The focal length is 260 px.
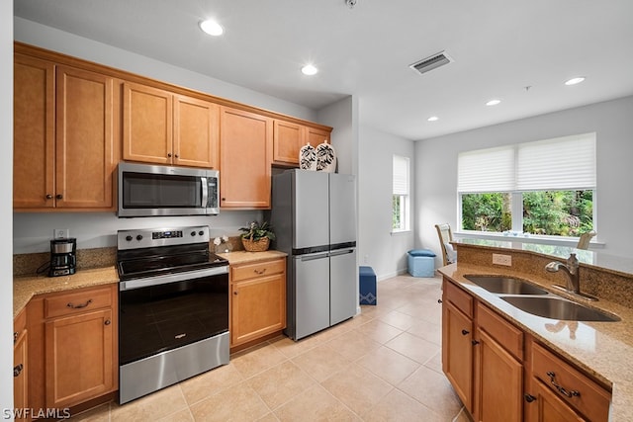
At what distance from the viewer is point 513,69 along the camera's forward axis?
8.87ft

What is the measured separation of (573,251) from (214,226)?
10.3 feet

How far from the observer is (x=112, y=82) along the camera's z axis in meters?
2.06

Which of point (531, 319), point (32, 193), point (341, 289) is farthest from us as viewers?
point (341, 289)

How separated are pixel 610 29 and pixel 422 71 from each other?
1.39 meters

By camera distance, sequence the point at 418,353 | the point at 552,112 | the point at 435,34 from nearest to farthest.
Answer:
the point at 435,34 → the point at 418,353 → the point at 552,112

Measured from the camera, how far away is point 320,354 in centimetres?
251

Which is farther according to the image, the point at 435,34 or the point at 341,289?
the point at 341,289

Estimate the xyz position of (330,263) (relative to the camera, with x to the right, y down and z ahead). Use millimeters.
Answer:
(166, 607, 2998)

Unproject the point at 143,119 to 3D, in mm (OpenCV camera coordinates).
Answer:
(-1462, -779, 2193)

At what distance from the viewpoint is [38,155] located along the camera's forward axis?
5.90 feet

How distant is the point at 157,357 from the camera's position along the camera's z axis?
200 centimetres

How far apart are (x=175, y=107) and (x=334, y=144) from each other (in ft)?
6.28

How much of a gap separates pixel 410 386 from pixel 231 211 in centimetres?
242

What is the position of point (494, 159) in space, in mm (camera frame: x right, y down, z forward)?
(3161, -916, 4609)

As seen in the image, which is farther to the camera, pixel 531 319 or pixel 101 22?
pixel 101 22

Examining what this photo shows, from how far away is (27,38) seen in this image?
194cm

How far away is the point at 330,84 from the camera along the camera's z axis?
300 cm

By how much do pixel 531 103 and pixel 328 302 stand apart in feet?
12.7

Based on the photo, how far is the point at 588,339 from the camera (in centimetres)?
100

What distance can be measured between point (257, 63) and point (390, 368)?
311 centimetres

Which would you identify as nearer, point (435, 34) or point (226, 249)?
point (435, 34)

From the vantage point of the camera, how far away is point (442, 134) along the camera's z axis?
5.22 metres
